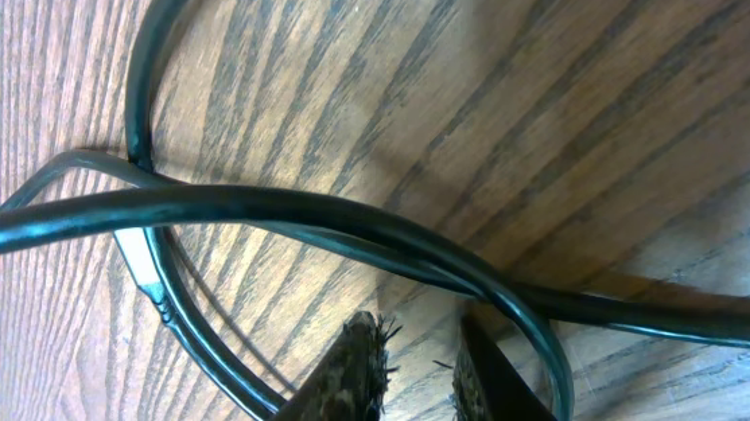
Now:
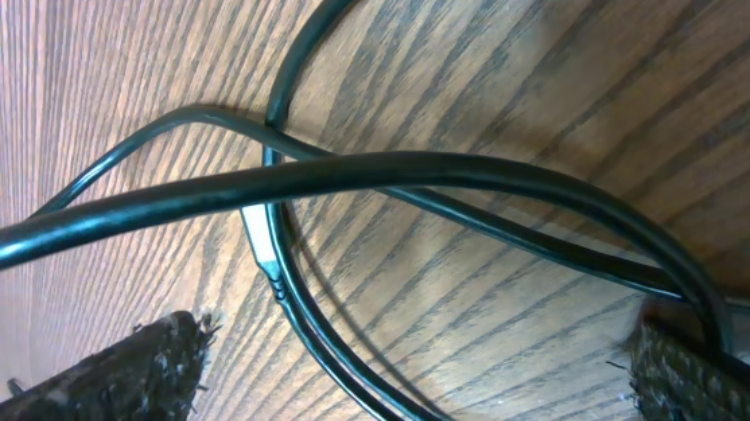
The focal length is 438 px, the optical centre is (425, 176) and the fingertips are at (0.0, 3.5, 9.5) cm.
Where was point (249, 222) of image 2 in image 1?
[126, 248]
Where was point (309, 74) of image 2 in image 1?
[174, 89]
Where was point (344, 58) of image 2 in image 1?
[206, 70]
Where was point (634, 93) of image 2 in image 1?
[496, 99]
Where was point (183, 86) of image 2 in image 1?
[54, 105]
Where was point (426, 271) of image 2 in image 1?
[324, 294]
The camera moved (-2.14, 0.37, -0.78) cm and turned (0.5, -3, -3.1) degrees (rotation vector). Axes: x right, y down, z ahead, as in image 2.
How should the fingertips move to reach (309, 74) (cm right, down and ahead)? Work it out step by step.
In image 1: (174, 89)
Lens distortion: small
Corrected for the turn = (174, 89) rotated by (-0.5, 3, 3.1) degrees = (209, 83)
Shift in x = 209 − 309 = -100 px
Pixels from centre = 209 − 425 = -216 px
Depth = (focal length × move right − pixels from centre × move ahead) / shift = (438 × (-2.14) − (-216) × (-0.78)) / (-100) = (-937.32 − 168.48) / (-100) = -1105.8 / (-100) = 11.1 cm
Right of the camera = (x − centre x) × depth / focal length = (309 − 425) × 11.1 / 438 = -2.9 cm
Down from the camera = (y − centre y) × depth / focal length = (74 − 176) × 11.1 / 438 = -2.6 cm
Offset = (right, down, depth) − fingertips = (-2.9, -2.6, 11.1) − (0.0, 3.5, 9.5) = (-2.9, -6.1, 1.6) cm
Between the fingers? no
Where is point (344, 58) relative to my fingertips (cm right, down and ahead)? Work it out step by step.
In image 1: (206, 70)
Lens distortion: small
Corrected for the turn = (206, 70) rotated by (-0.5, 3, 3.1) degrees = (240, 66)
Shift in x = 240 − 344 = -104 px
Pixels from centre = 240 − 425 = -185 px
Depth = (focal length × move right − pixels from centre × move ahead) / shift = (438 × (-2.14) − (-185) × (-0.78)) / (-104) = (-937.32 − 144.3) / (-104) = -1081.62 / (-104) = 10.4 cm
Right of the camera = (x − centre x) × depth / focal length = (344 − 425) × 10.4 / 438 = -1.9 cm
Down from the camera = (y − centre y) × depth / focal length = (58 − 176) × 10.4 / 438 = -2.8 cm
Offset = (right, down, depth) − fingertips = (-1.9, -2.8, 10.4) − (0.0, 3.5, 9.5) = (-1.9, -6.3, 0.9) cm
Between the fingers? no
